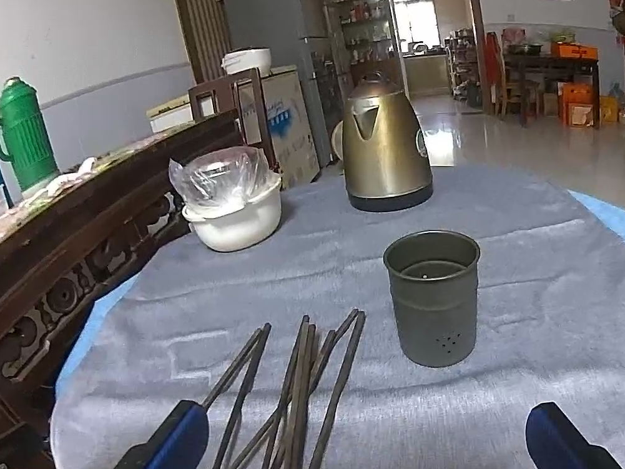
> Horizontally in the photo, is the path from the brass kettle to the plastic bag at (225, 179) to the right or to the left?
Left
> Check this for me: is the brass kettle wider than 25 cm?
No
